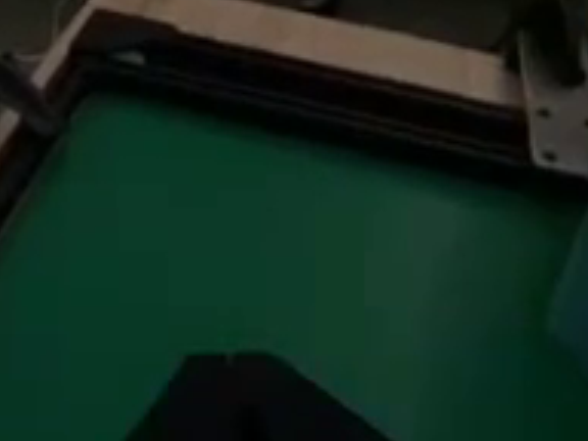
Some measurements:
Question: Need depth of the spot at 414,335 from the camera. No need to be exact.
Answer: 52 centimeters.

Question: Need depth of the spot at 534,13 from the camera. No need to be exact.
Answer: 78 centimeters.

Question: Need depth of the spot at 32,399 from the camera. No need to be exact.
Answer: 43 centimeters.

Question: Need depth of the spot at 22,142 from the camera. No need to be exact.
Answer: 57 centimeters.

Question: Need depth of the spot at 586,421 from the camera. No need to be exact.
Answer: 49 centimeters.

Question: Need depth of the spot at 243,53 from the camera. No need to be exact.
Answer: 69 centimeters.

